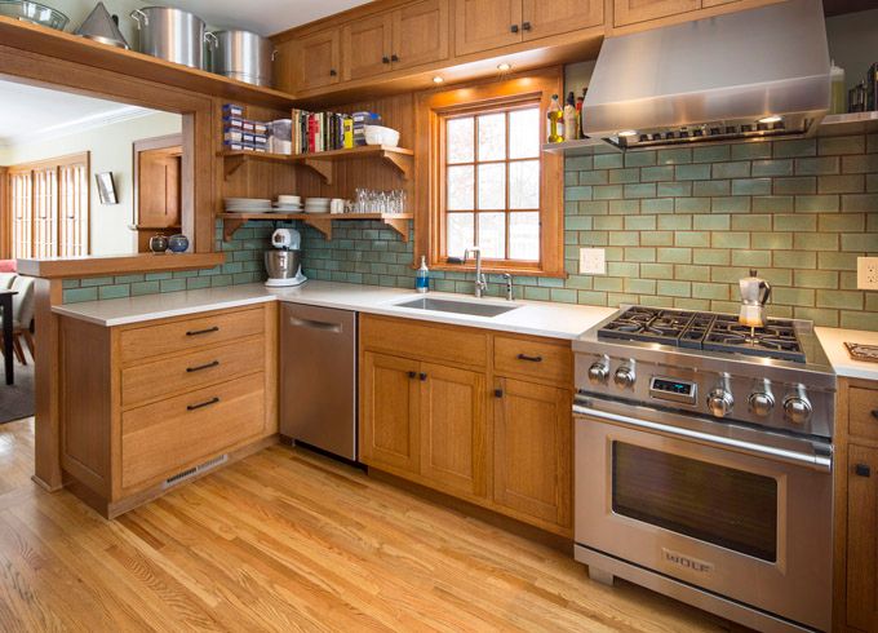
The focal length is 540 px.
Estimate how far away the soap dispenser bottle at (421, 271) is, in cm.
315.2
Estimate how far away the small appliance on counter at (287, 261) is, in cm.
335.0
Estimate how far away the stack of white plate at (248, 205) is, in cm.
332.0
